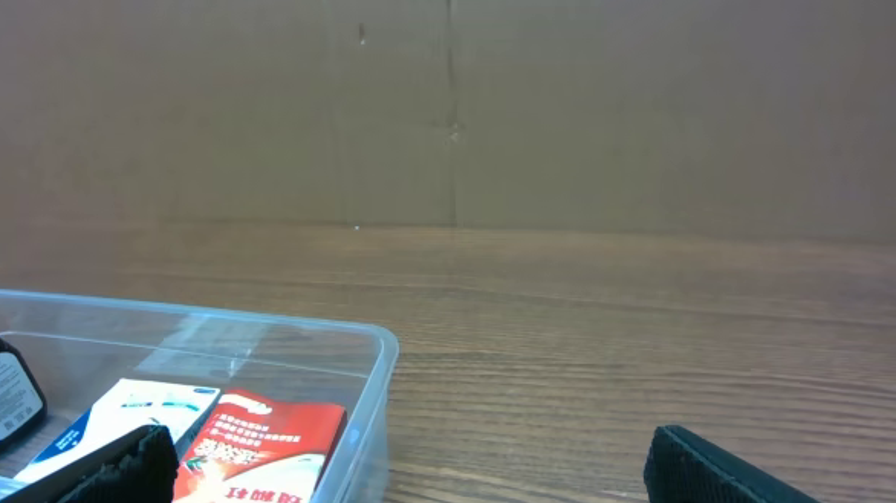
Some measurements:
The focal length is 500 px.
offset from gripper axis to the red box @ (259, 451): left 7.4 centimeters, then down 11.5 centimeters
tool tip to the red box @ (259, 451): 18.0 centimeters
